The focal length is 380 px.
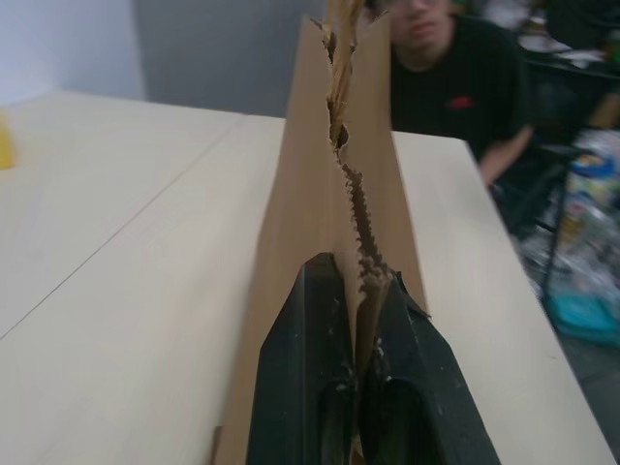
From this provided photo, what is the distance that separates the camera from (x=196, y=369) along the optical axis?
0.797ft

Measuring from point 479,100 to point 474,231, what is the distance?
2.157 feet

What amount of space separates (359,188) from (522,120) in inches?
39.90

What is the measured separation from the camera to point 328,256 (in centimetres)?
7.9

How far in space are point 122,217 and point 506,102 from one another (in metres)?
0.891

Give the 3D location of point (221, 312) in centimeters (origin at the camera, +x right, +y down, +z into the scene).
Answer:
(-6.5, 5.7, 28.2)

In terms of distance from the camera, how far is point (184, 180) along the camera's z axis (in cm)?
45.4

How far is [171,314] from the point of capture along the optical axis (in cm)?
27.9

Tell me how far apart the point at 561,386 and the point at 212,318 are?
0.791 ft

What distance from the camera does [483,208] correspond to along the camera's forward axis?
17.38 inches

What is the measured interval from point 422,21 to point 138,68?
0.653 m

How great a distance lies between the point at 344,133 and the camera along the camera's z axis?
0.080 m

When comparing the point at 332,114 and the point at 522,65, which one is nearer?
the point at 332,114

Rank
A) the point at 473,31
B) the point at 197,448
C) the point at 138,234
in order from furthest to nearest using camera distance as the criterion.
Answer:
the point at 473,31, the point at 138,234, the point at 197,448

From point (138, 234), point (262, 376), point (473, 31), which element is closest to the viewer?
point (262, 376)

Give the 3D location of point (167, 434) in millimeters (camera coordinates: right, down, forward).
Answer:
(-79, 110, 208)

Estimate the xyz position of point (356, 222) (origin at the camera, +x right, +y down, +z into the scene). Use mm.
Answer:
(9, -2, 78)

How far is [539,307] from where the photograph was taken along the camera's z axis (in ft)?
1.016

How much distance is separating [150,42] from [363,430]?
102.7cm

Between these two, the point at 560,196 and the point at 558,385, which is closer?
the point at 558,385

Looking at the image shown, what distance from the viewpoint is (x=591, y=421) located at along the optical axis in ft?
0.755

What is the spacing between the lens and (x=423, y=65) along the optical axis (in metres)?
0.901

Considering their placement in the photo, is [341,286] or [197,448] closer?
[341,286]
